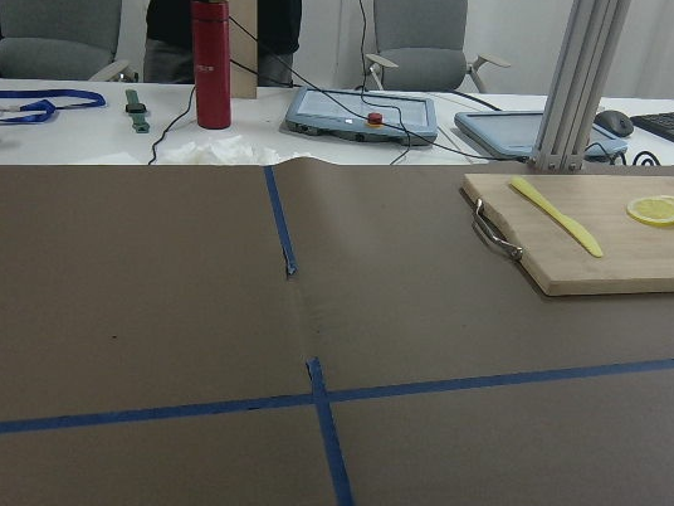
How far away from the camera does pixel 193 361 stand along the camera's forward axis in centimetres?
43.1

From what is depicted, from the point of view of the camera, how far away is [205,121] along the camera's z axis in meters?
1.111

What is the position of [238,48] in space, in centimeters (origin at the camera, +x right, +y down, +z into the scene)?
(-20.6, -42.9, 123.9)

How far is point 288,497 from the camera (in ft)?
1.116

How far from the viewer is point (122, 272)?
0.520m

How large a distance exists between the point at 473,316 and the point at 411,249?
0.373ft

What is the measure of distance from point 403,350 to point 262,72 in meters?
1.189

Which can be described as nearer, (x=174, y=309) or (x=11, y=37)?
(x=174, y=309)

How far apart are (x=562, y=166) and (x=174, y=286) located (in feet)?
1.784

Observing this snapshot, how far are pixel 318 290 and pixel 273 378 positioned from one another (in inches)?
4.59

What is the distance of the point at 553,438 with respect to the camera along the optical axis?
39.2 cm

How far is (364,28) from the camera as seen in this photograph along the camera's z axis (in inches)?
97.38

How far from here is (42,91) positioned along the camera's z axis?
3.899 feet

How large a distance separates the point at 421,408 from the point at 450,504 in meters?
0.076

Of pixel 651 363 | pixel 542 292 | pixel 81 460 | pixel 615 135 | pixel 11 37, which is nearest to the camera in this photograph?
pixel 81 460

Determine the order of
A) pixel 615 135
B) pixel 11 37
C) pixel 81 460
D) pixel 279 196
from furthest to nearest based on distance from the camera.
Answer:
1. pixel 11 37
2. pixel 615 135
3. pixel 279 196
4. pixel 81 460

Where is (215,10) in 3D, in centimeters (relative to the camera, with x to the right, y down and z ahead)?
(-20.7, -41.5, 101.3)

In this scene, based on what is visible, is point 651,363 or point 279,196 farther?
point 279,196

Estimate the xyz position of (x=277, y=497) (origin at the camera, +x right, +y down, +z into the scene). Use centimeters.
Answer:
(-3.5, 14.2, 34.0)

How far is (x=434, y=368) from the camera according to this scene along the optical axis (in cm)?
44.4

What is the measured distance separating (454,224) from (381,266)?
129 millimetres

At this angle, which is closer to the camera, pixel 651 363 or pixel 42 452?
pixel 42 452

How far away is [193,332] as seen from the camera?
1.503 ft
